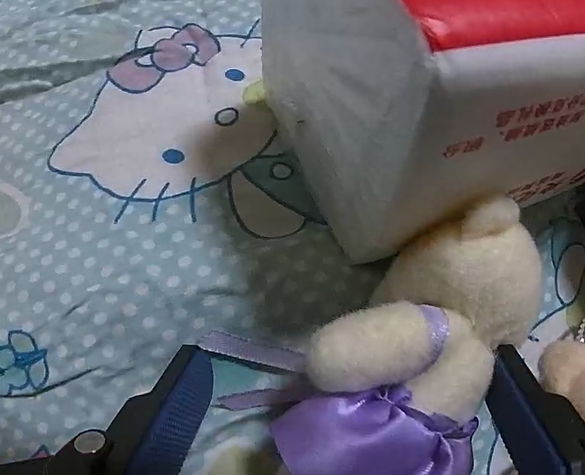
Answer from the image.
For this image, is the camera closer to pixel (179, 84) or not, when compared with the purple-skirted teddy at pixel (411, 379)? no
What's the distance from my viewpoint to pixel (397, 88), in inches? 2.6 inches
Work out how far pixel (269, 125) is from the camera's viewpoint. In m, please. 0.148 meters
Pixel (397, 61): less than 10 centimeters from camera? yes
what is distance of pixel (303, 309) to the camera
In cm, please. 12.3 centimeters
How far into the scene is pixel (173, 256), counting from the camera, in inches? 4.9 inches
